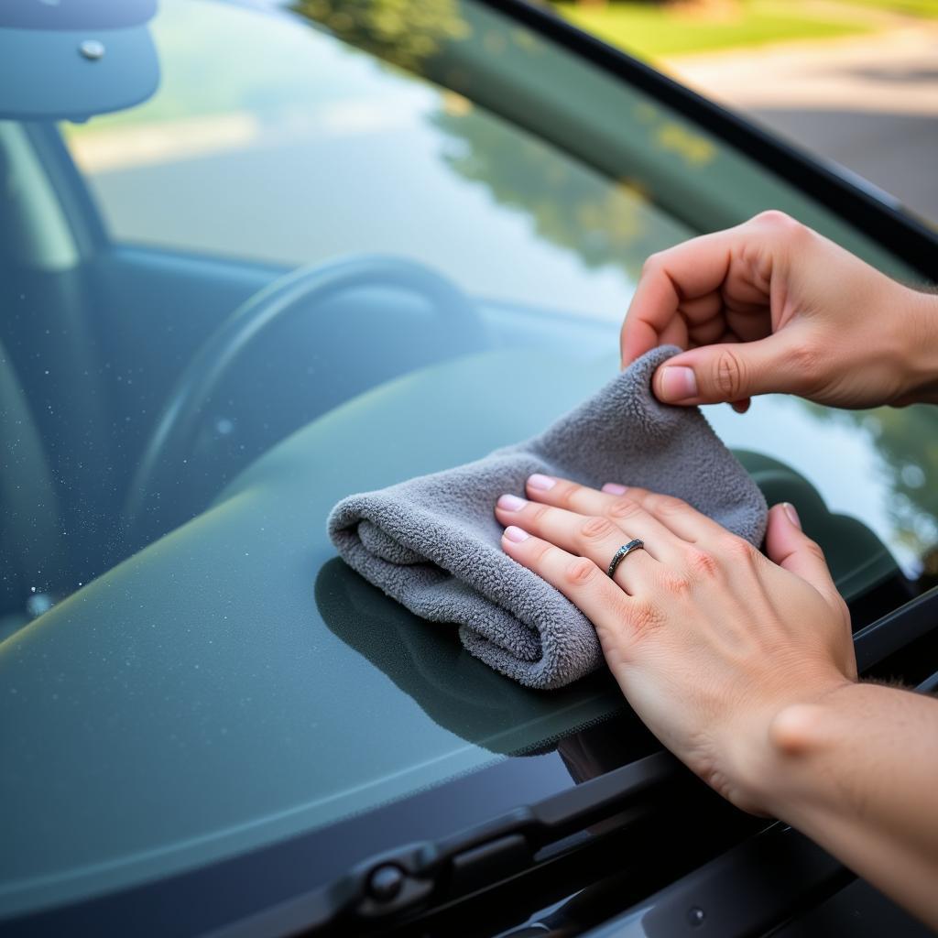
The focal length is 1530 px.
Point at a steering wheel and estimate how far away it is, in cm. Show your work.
Pixel: (249, 331)
Edge pixels: (123, 514), (413, 261)
Size in the image = sqrt((413 - 123)^2 + (514 - 261)^2) = 385 px
Physical size ≈ 32.0 cm
Depth = focal length * physical size / size in the image = 1530 * 32.0 / 385 = 127.2 cm
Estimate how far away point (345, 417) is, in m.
1.246
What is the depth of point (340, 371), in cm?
128.5
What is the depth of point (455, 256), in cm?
144.2
